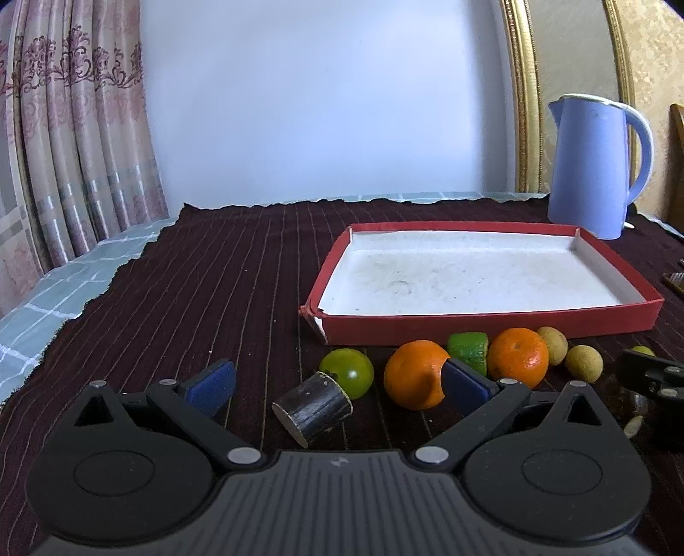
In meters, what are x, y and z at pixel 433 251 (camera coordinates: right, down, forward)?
(0.114, -0.041, 0.373)

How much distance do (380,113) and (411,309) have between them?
2.428 feet

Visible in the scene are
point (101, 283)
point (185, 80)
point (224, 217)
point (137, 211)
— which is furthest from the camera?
point (137, 211)

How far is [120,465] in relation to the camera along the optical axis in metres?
0.047

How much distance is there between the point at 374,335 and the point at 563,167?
17.61 inches

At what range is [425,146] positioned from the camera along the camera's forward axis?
0.830 metres

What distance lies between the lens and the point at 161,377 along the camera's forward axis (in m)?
0.218

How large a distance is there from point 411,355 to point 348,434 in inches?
2.30

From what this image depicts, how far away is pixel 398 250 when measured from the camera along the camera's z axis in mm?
381

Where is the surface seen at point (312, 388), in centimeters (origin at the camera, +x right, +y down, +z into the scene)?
(-1.4, 5.6, 16.7)

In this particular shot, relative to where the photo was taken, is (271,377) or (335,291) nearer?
(271,377)

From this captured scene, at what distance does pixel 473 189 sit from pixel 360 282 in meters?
0.708

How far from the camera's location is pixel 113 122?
819mm

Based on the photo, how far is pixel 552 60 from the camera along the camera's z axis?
1.747 feet

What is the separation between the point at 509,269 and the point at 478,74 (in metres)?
0.708

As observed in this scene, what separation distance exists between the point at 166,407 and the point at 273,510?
0.158 feet

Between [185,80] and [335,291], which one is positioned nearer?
[335,291]

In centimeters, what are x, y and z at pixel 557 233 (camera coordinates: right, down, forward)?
(28.5, -6.7, 34.1)

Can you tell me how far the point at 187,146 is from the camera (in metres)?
0.965

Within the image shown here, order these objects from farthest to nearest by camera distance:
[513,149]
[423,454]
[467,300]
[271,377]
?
[513,149]
[467,300]
[271,377]
[423,454]

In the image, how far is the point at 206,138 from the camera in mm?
942

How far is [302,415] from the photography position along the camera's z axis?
157 millimetres
